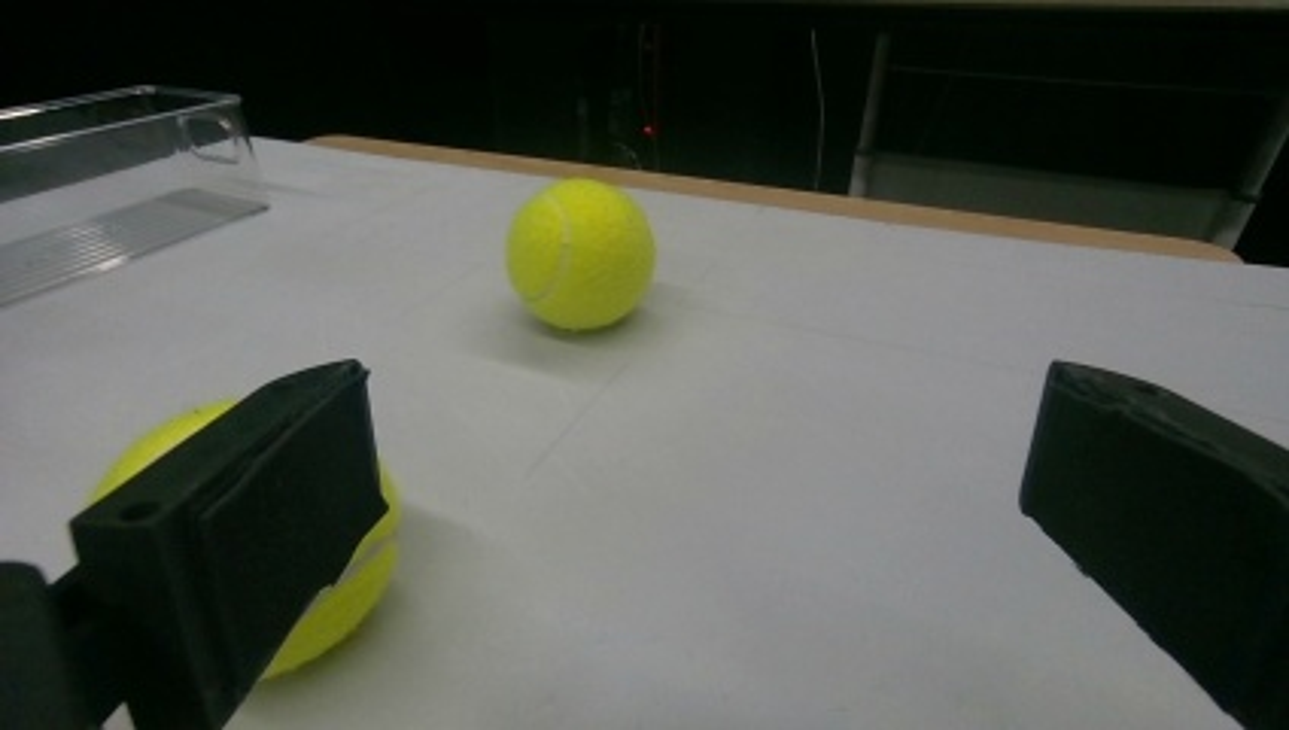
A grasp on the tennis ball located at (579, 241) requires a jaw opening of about 6.1 cm.
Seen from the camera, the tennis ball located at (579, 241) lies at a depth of 26.4 cm.
